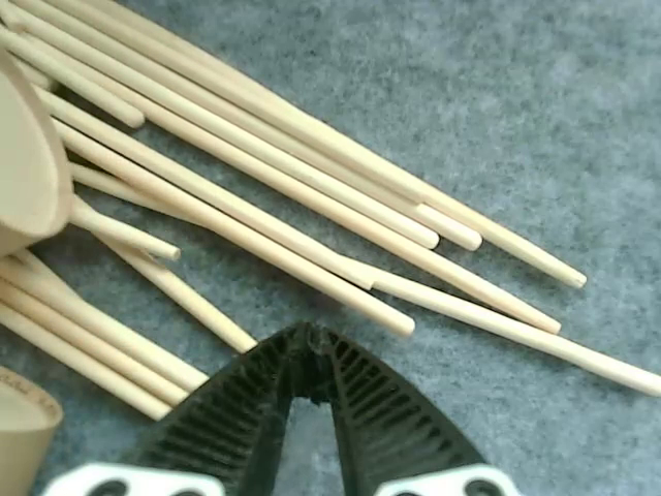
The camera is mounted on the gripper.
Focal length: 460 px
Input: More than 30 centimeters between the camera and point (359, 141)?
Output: no
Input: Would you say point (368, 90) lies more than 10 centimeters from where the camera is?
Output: yes
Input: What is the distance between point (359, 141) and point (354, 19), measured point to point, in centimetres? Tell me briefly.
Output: 4.1 centimeters or so.
